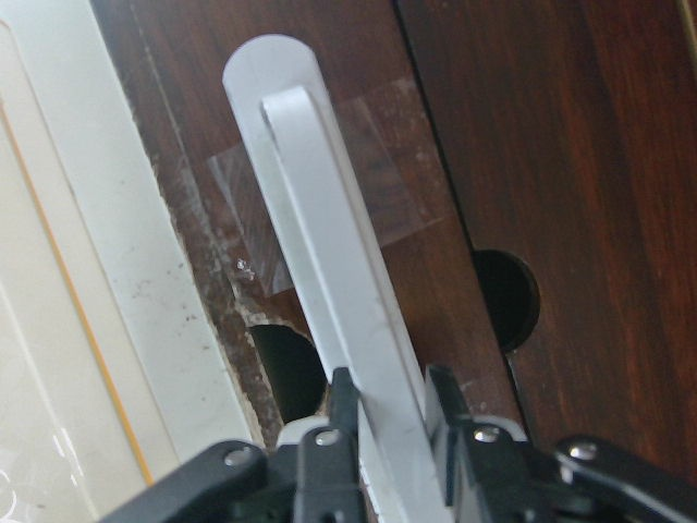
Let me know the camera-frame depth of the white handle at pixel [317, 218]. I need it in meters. 0.142
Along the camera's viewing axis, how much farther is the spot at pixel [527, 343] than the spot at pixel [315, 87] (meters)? 0.028
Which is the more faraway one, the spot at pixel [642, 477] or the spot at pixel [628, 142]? spot at pixel [628, 142]
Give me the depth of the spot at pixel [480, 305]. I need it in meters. 0.181
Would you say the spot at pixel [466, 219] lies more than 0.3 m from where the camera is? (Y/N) N
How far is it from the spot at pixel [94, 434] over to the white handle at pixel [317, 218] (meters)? 0.113
